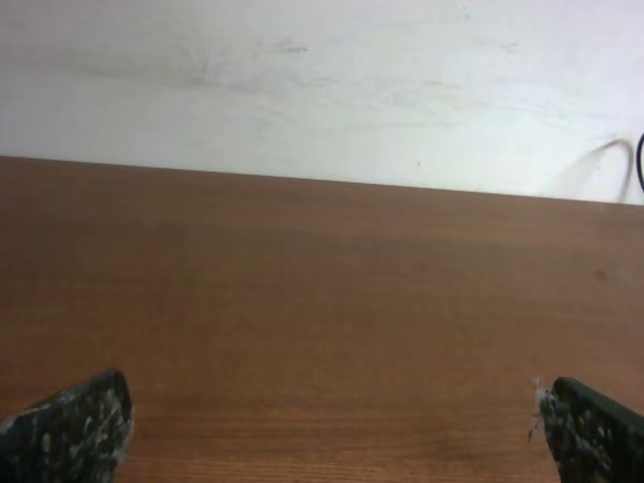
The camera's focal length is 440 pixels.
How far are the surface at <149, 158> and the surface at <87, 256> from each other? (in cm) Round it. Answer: 24 centimeters
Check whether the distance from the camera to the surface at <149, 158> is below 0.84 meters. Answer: Yes
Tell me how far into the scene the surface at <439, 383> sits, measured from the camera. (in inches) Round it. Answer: 12 inches
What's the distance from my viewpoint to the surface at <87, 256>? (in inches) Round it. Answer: 17 inches
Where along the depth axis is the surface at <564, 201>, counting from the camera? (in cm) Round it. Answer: 62 centimeters
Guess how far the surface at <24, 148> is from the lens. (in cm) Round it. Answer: 63 centimeters
